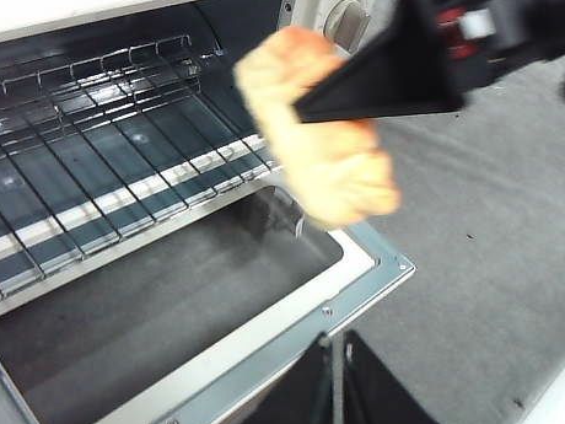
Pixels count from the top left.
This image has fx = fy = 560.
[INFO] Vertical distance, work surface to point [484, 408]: 0 mm
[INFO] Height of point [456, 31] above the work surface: 258 mm
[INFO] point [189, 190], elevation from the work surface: 45 mm
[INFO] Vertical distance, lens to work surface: 367 mm
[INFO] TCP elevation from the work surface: 259 mm
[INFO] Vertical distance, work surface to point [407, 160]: 0 mm
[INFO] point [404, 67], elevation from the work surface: 239 mm
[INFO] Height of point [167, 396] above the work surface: 43 mm
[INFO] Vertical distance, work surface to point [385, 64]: 237 mm
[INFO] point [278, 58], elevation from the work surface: 213 mm
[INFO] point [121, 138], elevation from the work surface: 28 mm
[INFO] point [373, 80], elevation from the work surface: 230 mm
